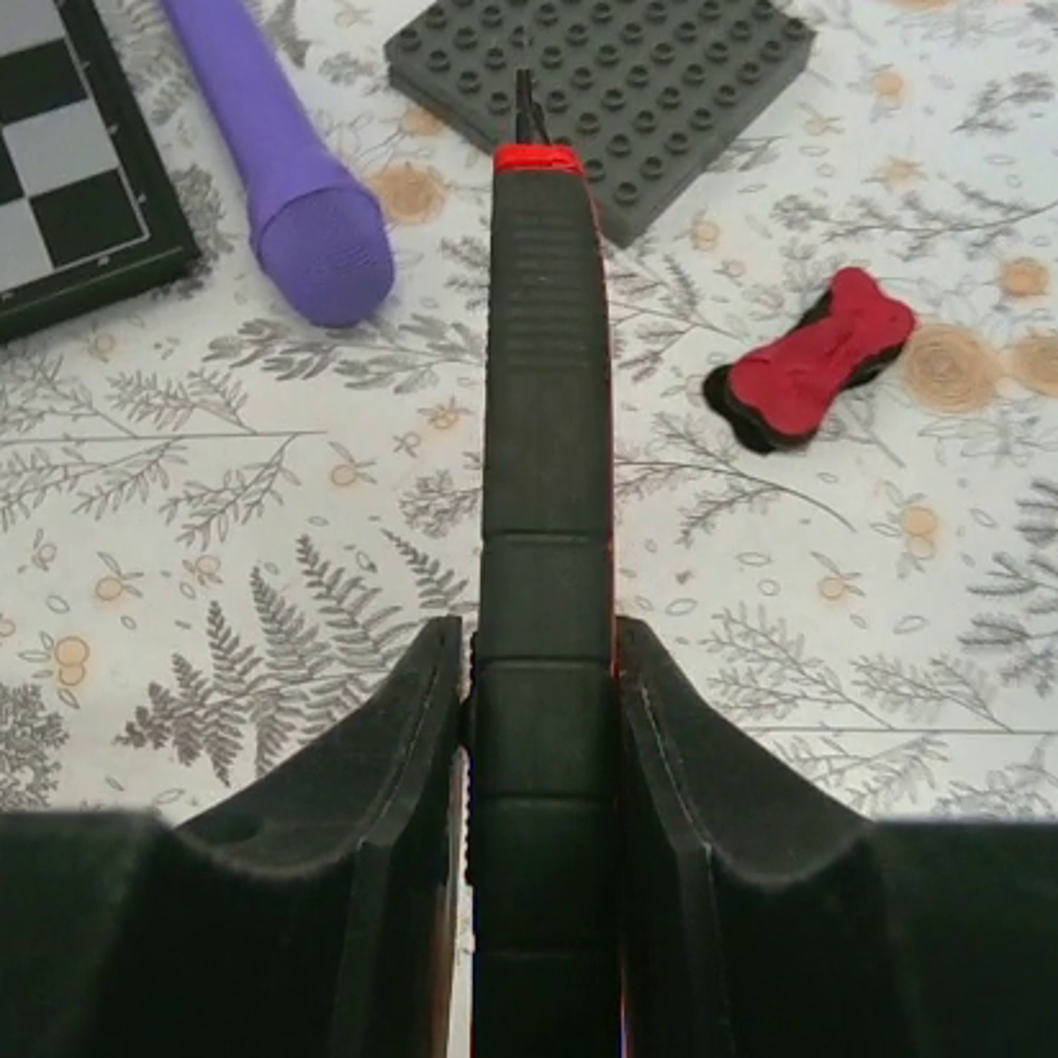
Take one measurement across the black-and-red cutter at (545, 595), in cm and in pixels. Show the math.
Real size ≈ 1.6 cm
Edge pixels: (481, 596), (612, 595)
Size in pixels = sqrt((612 - 481)^2 + (596 - 595)^2) = 131 px
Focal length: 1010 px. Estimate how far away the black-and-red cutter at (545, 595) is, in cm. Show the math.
Distance from the camera = focal length * real size / size in pixels = 1010 * 1.6 / 131 = 12.3 cm
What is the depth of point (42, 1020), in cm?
3.2
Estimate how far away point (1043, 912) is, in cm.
3.2
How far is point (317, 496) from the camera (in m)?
0.357
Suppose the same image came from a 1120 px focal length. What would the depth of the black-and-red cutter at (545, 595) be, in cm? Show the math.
Distance from the camera = focal length * real size / size in pixels = 1120 * 1.6 / 131 = 13.7 cm
